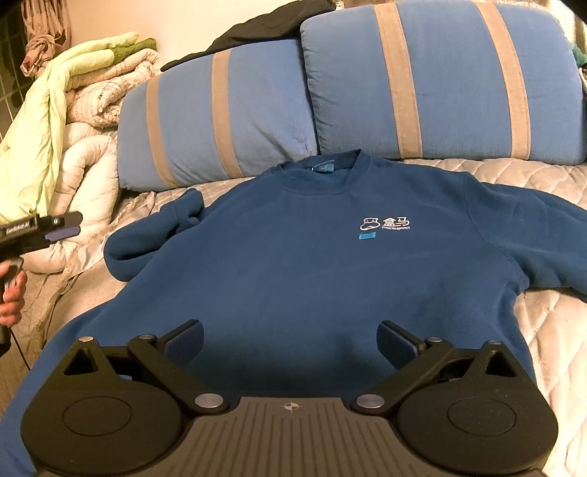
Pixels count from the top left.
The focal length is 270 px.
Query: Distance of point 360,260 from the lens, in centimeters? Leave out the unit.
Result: 25.9
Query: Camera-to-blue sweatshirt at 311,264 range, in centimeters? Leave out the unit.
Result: 27.1
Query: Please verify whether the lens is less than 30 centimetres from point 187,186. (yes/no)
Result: no
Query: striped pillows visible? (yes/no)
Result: yes
